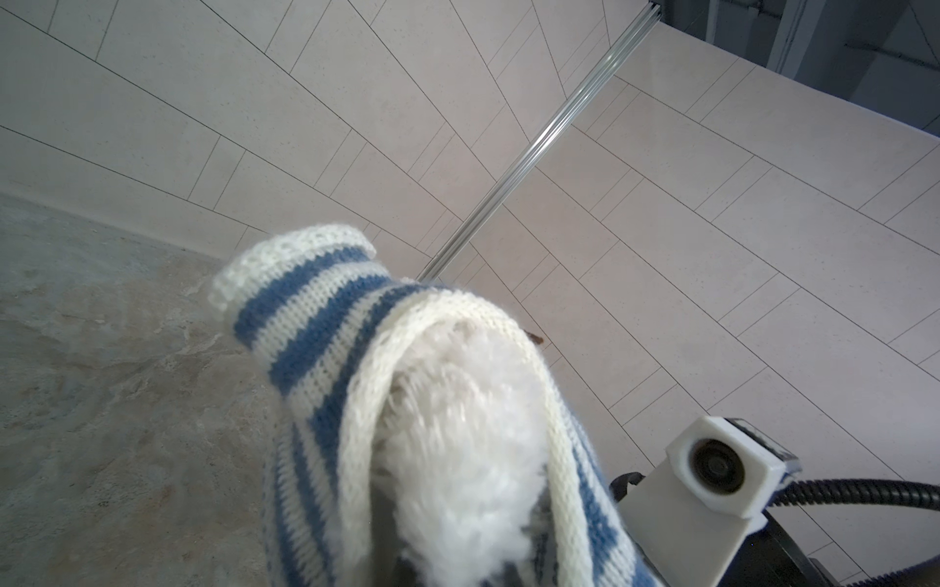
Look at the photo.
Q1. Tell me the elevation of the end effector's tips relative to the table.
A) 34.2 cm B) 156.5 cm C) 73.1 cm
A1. A)

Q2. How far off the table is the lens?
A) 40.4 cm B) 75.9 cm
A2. A)

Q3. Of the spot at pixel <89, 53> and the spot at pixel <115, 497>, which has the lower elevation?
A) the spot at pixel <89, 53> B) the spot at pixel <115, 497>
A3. B)

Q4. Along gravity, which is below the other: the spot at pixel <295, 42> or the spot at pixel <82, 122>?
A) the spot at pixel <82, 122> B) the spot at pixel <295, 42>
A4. A)

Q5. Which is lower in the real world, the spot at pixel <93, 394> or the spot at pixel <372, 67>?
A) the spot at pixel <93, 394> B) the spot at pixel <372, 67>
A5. A)

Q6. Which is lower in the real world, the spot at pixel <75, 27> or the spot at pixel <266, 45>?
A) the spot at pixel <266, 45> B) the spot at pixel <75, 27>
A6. B)

